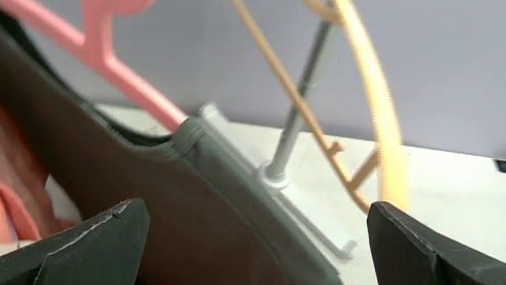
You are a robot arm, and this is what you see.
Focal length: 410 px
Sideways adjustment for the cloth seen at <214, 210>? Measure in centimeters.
Around 2.9 centimeters left.
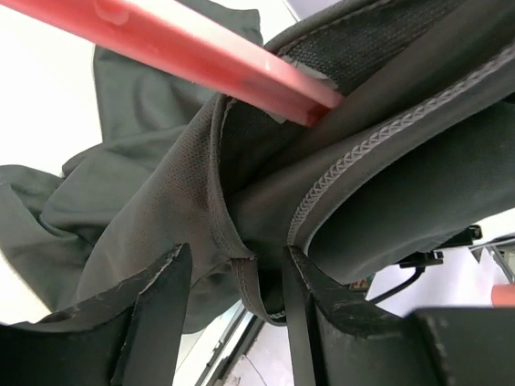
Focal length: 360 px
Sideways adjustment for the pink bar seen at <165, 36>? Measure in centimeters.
Around 1.3 centimeters left.
